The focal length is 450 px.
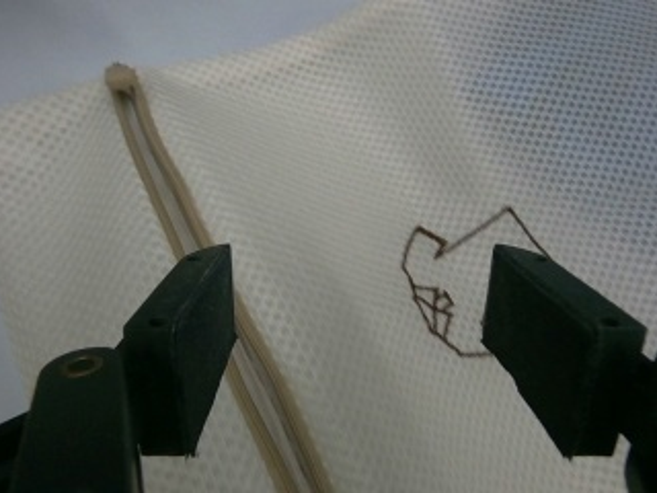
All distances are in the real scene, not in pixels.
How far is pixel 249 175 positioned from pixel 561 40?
147 millimetres

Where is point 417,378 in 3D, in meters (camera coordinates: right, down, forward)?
(0.034, 0.050, 0.169)

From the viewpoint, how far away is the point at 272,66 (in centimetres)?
20.5

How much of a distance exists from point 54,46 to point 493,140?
196mm

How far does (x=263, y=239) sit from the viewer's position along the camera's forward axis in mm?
175

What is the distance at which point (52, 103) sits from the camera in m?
0.181

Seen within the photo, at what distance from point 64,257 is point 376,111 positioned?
14.4 cm

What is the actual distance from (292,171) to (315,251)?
0.123 ft

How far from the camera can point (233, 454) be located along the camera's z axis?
151 millimetres

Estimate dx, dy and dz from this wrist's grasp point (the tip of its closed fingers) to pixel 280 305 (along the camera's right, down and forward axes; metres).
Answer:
(-0.026, 0.013, 0.055)

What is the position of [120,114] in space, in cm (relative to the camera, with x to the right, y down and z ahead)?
(-8.6, -5.5, 18.2)

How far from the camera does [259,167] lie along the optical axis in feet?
0.615

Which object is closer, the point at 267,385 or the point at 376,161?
the point at 267,385

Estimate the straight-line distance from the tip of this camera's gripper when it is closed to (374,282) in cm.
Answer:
6.8

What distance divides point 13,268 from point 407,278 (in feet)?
0.501

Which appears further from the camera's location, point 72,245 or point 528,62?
point 528,62

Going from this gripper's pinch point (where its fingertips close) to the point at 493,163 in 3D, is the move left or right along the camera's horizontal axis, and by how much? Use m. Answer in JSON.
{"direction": "right", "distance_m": 0.065}

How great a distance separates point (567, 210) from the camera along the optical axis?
193 mm

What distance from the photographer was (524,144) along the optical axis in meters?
0.196

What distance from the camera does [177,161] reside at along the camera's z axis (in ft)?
0.582

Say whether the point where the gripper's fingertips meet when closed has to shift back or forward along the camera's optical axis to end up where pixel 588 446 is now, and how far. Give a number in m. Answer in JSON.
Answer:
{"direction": "back", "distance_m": 0.036}

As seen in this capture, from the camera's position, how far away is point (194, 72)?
198 mm

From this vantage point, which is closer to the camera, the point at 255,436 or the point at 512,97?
the point at 255,436

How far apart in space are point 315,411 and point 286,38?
16.9 cm

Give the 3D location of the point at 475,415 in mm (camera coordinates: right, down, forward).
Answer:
(55, 64, 168)
